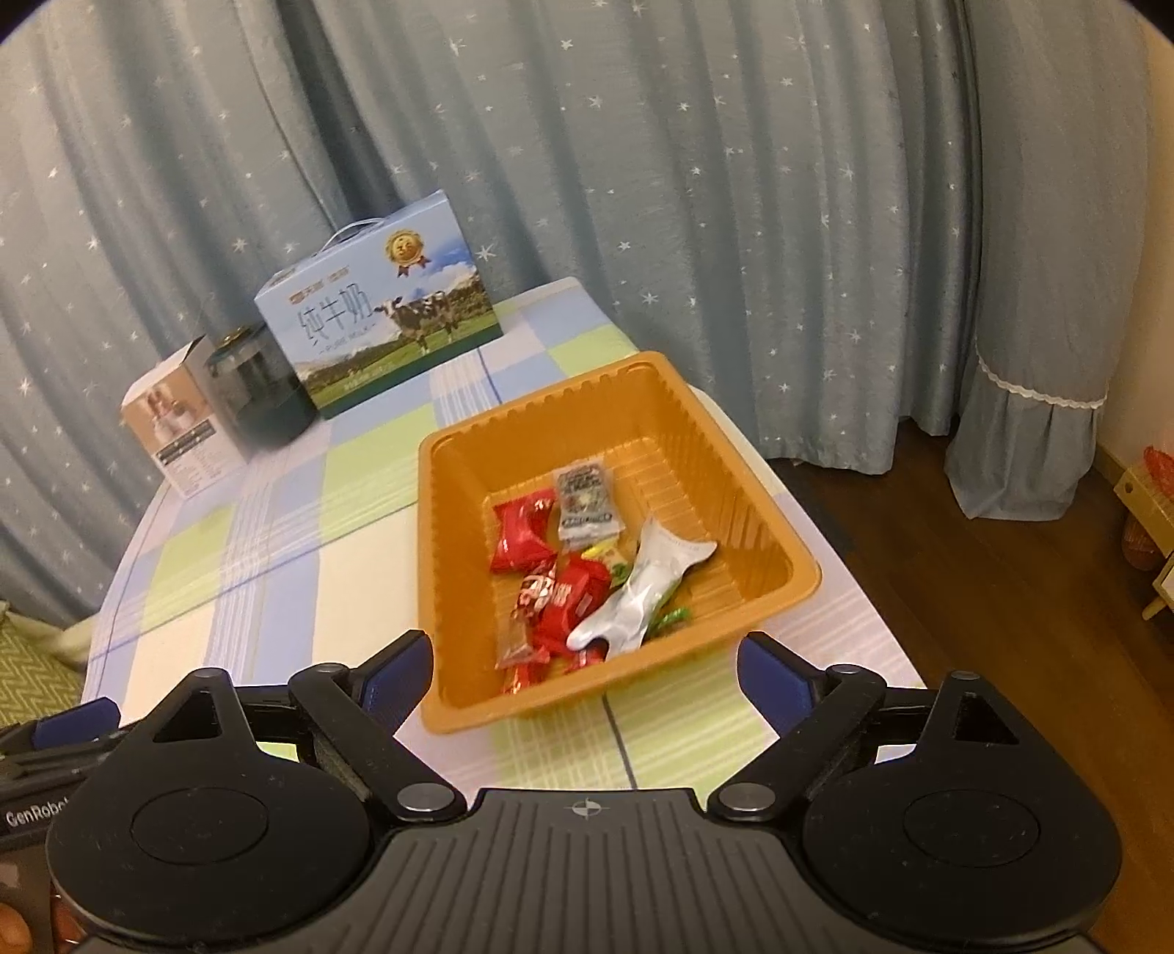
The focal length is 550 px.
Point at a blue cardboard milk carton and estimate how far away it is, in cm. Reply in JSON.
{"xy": [393, 299], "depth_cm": 62.5}
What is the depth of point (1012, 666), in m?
0.872
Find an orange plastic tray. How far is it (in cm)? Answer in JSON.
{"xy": [633, 412], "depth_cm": 45.9}
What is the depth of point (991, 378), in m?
0.950
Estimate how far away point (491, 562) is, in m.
0.398
